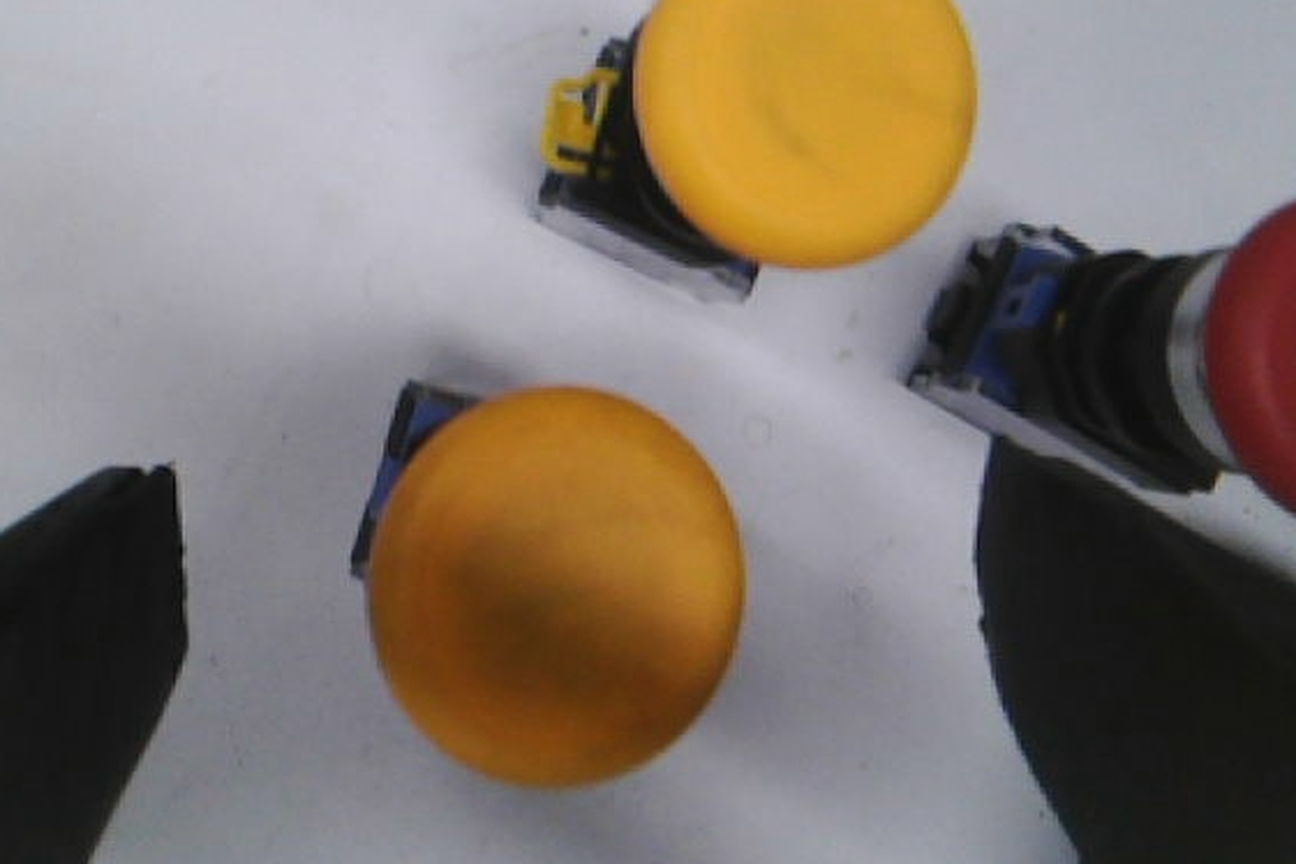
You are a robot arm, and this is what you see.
How far from the camera would you say the yellow button at [553, 581] is?

0.113 meters.

What's the minimum gripper opening that fits around the yellow button at [553, 581]?

0.039 meters.

Need depth of the red button at [1204, 363] from the camera.

0.132 meters.

